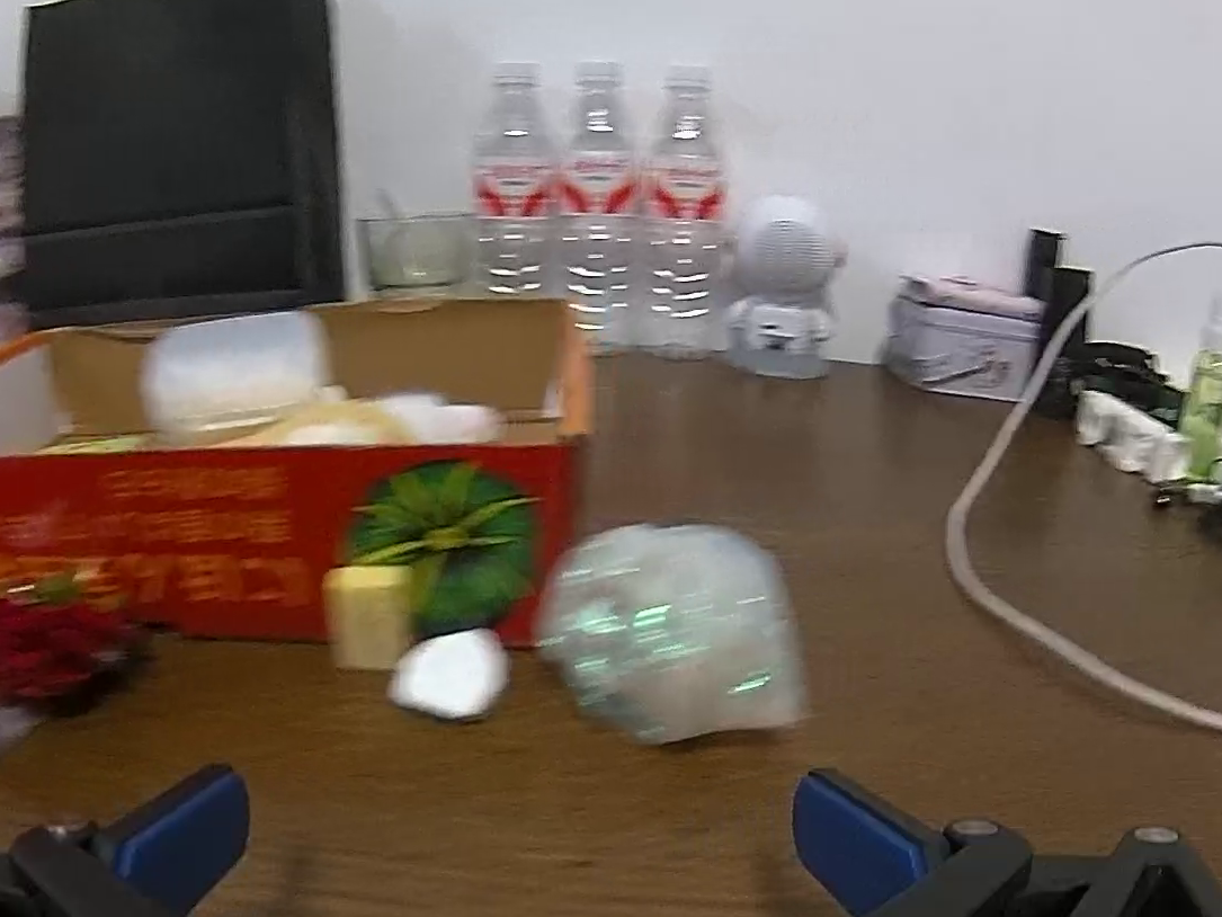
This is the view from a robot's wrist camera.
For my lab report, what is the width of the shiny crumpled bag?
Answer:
Approx. 6.7 cm
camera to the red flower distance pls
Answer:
Approx. 22.0 cm
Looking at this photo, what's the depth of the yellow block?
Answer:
Approx. 24.9 cm
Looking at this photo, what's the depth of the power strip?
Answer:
Approx. 43.4 cm
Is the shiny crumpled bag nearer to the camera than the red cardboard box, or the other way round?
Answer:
The shiny crumpled bag
